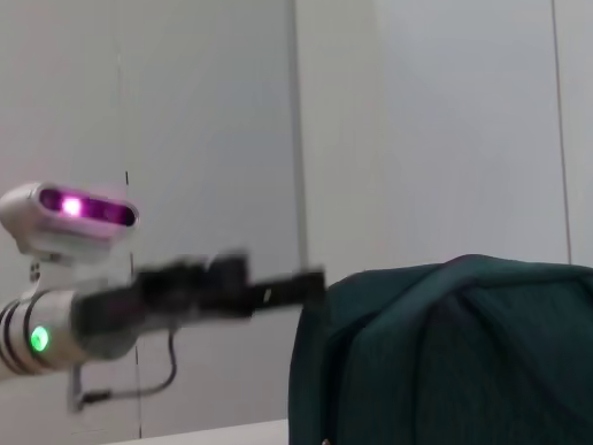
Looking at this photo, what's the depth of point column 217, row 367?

Maybe 1.45 m.

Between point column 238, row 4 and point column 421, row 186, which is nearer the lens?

Point column 421, row 186 is nearer the lens.

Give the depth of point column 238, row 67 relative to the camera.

Estimated at 1.44 m.

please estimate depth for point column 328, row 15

The depth is 1.26 m.

